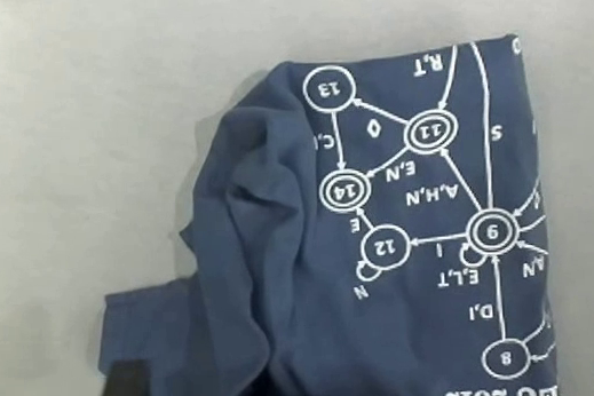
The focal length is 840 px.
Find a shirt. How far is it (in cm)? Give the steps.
Pixel: (322, 323)
Edge pixels: (100, 348), (547, 294)
Size in pixels = √((547 - 100)² + (348 - 294)²) = 450 px
Actual size ≈ 26.4 cm
Depth = focal length · actual size / size in pixels = 840 · 26.4 / 450 = 49.3 cm
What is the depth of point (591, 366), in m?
0.54
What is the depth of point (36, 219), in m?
0.51
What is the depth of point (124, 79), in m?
0.48
